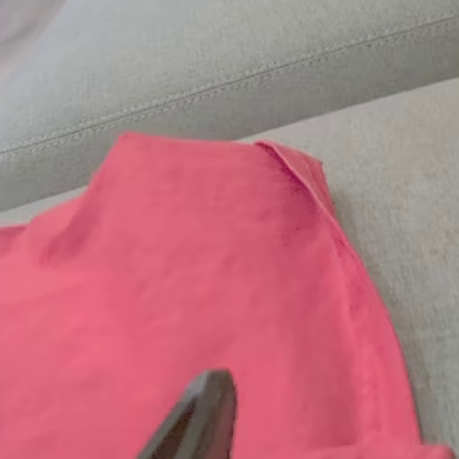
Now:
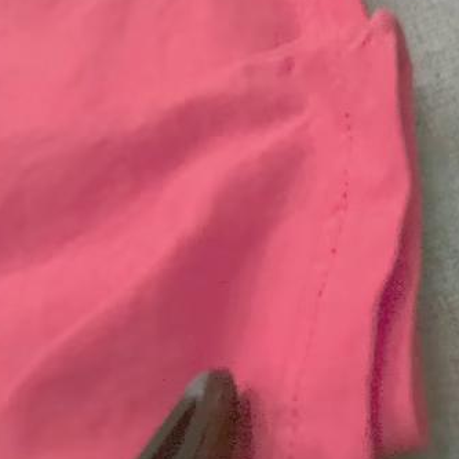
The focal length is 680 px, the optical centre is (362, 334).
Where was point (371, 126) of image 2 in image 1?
out of view
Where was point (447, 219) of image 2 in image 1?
out of view
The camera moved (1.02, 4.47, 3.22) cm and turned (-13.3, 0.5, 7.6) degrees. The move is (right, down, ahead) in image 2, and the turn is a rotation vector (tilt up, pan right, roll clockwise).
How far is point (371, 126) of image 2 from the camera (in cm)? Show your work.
In image 1: out of view, so can't triangulate
Estimated depth ≈ 12.0 cm
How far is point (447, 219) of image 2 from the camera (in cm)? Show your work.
In image 1: out of view, so can't triangulate
Estimated depth ≈ 11.7 cm
